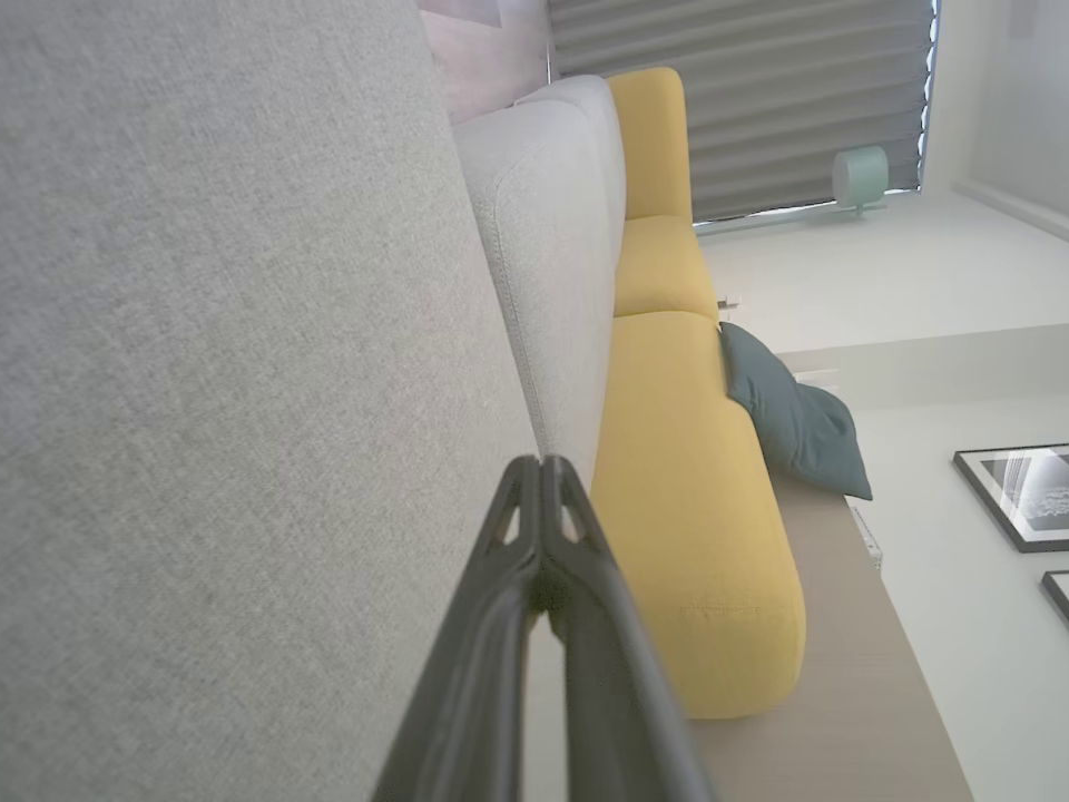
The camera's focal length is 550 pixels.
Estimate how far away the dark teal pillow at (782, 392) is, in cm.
138.4
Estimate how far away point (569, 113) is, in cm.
124.3
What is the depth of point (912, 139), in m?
3.104
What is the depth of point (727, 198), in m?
3.437
